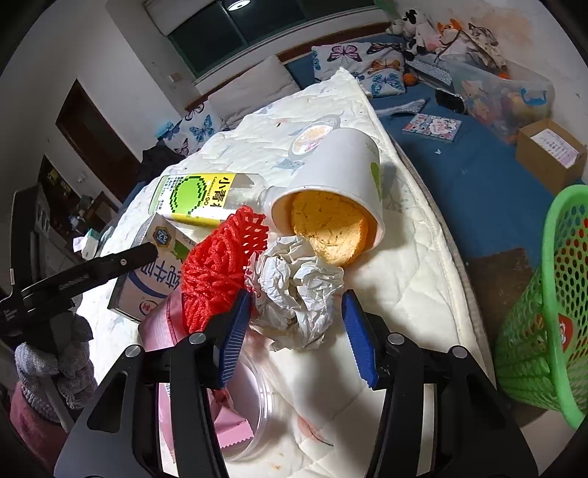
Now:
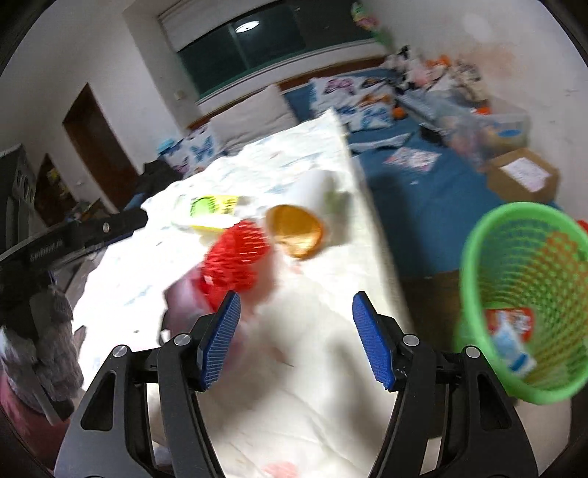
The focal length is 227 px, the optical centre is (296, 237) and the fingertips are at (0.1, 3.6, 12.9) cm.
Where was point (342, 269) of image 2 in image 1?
[406, 289]
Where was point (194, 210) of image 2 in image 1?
[178, 194]
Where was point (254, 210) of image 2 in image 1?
[259, 193]
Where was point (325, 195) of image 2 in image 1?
[365, 169]
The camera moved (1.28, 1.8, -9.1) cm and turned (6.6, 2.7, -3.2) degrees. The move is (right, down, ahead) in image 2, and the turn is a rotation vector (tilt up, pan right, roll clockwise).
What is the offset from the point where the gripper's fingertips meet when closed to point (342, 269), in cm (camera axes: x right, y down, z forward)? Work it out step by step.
Match in image 1: (406, 289)
Lens distortion: noticeable, but triangulation still works here
Without the rotation = (406, 289) rotated by (-6.6, -2.7, 3.2) degrees = (393, 322)
Shift in y = 322 - 269 = 53 px
Pixels from centre = 322 - 237 = 85 px
Depth = (focal length * move down - pixels from centre * move ahead) / shift = (227 * 1.8 - 85 * (-9.1)) / 53 = (408.6 - (-773.5)) / 53 = 1182.1 / 53 = 22.3 cm
Right of the camera = (x - centre x) * depth / focal length = (342 - 296) * 22.3 / 227 = 4.5 cm
Down from the camera = (y - centre y) * depth / focal length = (269 - 237) * 22.3 / 227 = 3.1 cm
Offset = (right, down, depth) - fingertips = (4.5, 3.1, 22.3) - (0.1, 3.6, 12.9) = (4.4, -0.5, 9.4) cm
Would closing now pinch that exact spot? no
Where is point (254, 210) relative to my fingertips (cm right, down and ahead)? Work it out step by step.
Match in image 1: (259, 193)
Lens distortion: small
Without the rotation = (259, 193) rotated by (-6.6, -2.7, 3.2) degrees = (250, 217)
Shift in y = 217 - 210 = 7 px, too small to triangulate
Depth ≈ 27.8 cm
Right of the camera ≈ -5.3 cm
Down from the camera ≈ -3.3 cm
Offset = (right, down, depth) - fingertips = (-5.3, -3.3, 27.8) - (0.1, 3.6, 12.9) = (-5.4, -6.9, 14.9) cm
Would closing now pinch that exact spot? no
